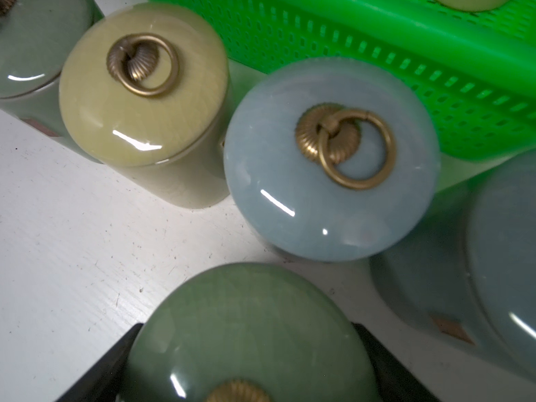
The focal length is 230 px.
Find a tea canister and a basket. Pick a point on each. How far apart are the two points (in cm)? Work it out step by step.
Tea canister: at (146, 109), depth ≈ 9.2 cm
Basket: at (486, 66), depth ≈ 9.2 cm
Offset across the image ≈ 13.7 cm
Depth offset = 9.2 - 9.2 = 0.0 cm
Distance = √(offset across the image² + depth offset²) = √(13.7² + 0.0²) = 13.7 cm
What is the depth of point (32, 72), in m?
0.111
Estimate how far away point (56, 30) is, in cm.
11.2
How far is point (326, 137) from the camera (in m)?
0.074
